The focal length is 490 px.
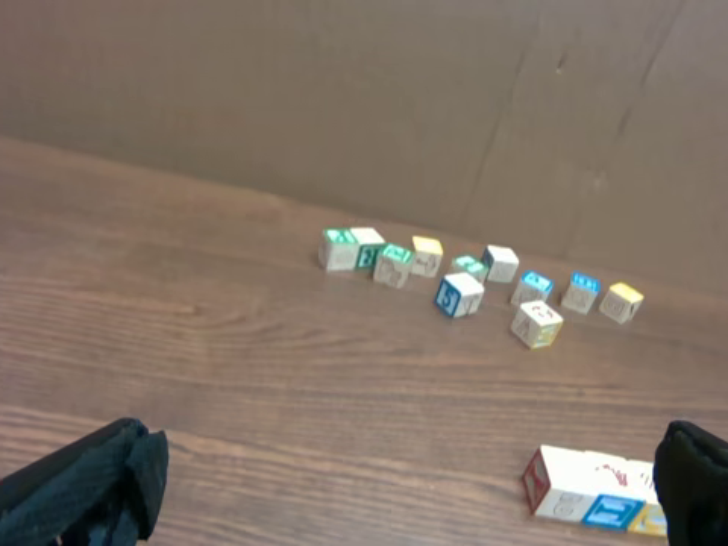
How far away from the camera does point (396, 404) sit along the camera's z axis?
0.353 meters

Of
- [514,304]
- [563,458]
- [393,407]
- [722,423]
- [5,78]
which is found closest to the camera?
[563,458]

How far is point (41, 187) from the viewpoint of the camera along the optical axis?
51.1cm

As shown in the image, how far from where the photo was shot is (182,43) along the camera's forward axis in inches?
22.41

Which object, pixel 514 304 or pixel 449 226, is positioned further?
pixel 449 226

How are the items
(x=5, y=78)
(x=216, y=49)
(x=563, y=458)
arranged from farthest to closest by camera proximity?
1. (x=5, y=78)
2. (x=216, y=49)
3. (x=563, y=458)

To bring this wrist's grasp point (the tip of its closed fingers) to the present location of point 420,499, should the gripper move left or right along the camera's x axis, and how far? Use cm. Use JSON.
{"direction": "right", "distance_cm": 2.9}

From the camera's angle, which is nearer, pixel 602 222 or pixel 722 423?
pixel 722 423

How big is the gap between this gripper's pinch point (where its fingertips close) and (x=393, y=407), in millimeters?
262

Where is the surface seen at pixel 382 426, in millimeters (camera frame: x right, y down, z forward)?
(13, 104, 332)

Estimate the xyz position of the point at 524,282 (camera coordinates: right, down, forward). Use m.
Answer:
(0.165, 0.010, 0.498)

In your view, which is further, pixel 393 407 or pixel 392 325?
pixel 392 325

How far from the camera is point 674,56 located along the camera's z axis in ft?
1.730

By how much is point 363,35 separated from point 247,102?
157mm

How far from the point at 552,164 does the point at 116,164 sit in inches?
20.65

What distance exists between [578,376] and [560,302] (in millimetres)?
130

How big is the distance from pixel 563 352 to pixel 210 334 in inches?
12.40

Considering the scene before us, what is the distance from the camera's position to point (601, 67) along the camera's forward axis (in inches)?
21.14

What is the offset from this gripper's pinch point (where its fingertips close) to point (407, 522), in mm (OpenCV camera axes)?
(20, 106, 179)

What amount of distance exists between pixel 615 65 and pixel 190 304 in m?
0.511

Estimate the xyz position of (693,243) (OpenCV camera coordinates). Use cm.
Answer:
(44.6, -4.0, 63.7)

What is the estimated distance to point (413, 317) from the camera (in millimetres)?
452

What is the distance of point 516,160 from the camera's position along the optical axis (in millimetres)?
595

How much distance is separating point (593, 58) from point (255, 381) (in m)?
0.494

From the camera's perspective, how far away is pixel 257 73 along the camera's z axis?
1.887 ft

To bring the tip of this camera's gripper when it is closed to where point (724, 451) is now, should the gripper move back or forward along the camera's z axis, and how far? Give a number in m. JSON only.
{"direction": "back", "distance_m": 0.022}

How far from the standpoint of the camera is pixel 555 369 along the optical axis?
0.429m
